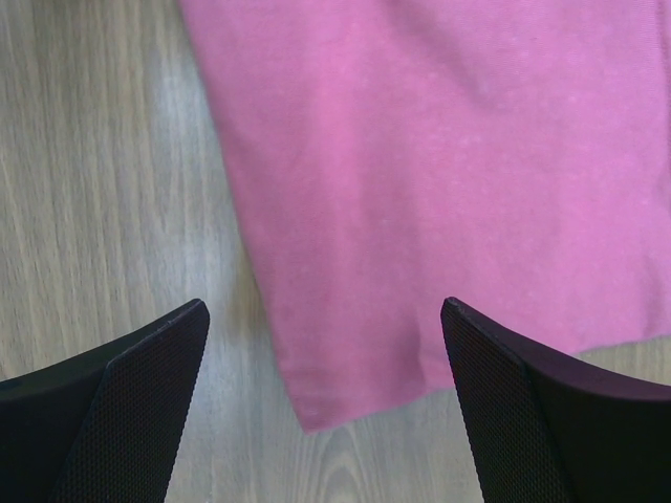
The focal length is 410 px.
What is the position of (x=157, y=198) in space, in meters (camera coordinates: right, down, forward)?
(-0.081, -0.025, 0.183)

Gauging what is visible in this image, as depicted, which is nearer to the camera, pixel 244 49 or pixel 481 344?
pixel 481 344

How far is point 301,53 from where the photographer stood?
182mm

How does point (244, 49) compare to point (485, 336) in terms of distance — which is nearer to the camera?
point (485, 336)

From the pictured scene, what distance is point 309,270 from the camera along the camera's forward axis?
19.2 cm

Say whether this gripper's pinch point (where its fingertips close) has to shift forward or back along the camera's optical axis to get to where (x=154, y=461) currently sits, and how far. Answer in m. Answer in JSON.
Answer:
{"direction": "back", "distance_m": 0.042}

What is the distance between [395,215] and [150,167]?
0.113 meters

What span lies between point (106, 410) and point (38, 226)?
0.134 metres

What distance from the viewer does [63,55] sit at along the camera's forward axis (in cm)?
17.4

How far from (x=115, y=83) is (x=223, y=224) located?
0.076m

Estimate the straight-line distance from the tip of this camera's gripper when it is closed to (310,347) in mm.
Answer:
54

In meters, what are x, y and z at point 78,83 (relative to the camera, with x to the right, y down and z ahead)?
(-0.112, -0.074, 0.176)

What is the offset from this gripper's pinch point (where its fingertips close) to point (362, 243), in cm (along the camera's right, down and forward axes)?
(1.7, -2.4, 4.4)

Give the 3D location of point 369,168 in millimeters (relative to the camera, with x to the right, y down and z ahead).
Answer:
(14, -39, 190)

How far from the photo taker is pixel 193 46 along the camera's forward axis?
0.584 ft

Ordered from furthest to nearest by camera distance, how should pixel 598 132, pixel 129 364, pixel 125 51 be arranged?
pixel 598 132
pixel 125 51
pixel 129 364

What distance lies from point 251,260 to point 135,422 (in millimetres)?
100

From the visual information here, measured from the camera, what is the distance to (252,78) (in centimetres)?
18.1

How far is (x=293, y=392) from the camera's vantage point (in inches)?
7.78

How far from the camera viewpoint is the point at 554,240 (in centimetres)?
20.0

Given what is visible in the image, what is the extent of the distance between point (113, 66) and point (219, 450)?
18.2 centimetres

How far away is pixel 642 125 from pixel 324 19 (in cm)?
16.0

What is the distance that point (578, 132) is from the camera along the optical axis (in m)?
0.195

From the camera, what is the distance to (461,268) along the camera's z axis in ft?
0.649

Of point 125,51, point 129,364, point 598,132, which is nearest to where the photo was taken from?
point 129,364

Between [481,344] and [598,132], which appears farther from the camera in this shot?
[598,132]

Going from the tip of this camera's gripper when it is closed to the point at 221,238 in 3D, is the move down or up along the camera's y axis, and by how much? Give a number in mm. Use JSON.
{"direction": "up", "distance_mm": 27}
